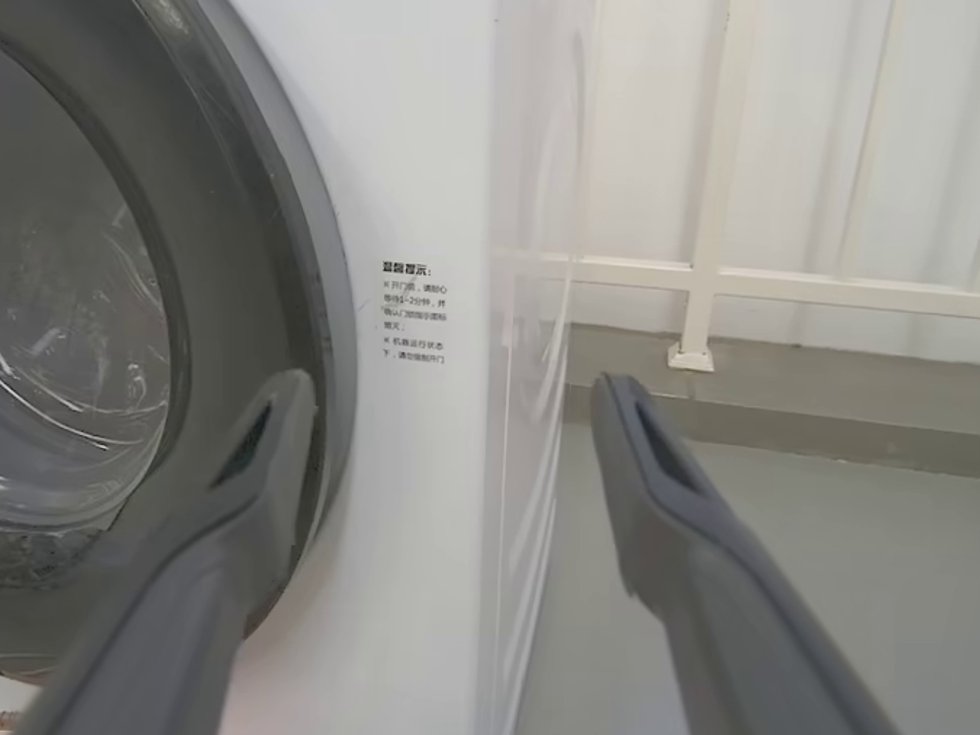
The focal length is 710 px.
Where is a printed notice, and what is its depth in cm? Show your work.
Pixel: (413, 309)
Opposite edges: (413, 362), (416, 262)
Apparent size = sqrt((416 - 413)**2 + (362 - 262)**2) = 100 px
Physical size ~ 4.6 cm
Depth = focal length * physical size / apparent size = 710 * 4.6 / 100 = 32.7 cm
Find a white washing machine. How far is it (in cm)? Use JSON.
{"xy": [79, 48], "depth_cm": 28.2}
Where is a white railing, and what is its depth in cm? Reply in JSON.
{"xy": [658, 273], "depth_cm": 107.1}
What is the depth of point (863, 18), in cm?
98.1
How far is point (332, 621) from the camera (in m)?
0.383
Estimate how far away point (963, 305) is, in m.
1.005
